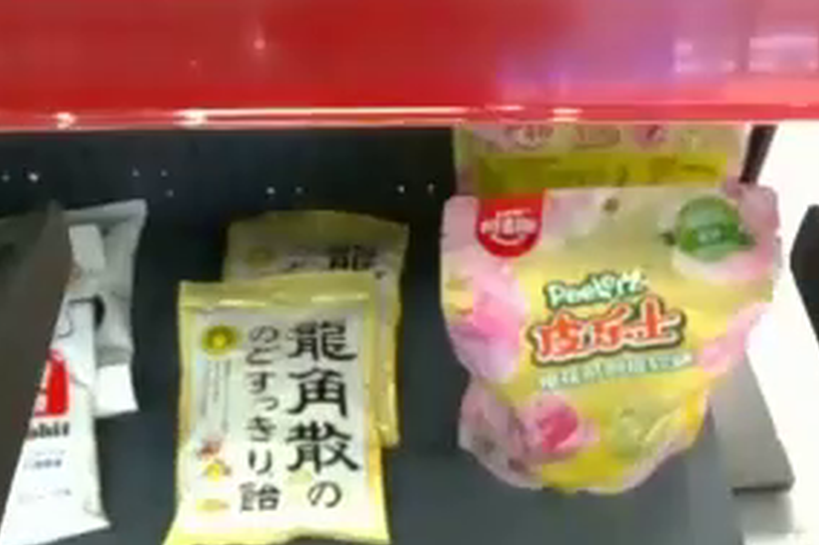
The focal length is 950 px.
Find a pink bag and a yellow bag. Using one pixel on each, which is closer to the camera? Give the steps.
Pink bag: at (607, 327), depth ≈ 48.8 cm
Yellow bag: at (275, 413), depth ≈ 58.4 cm
Comparison: 48.8 < 58.4
Closer: pink bag
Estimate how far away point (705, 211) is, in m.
0.473
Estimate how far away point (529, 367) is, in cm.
50.3
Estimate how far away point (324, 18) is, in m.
0.222
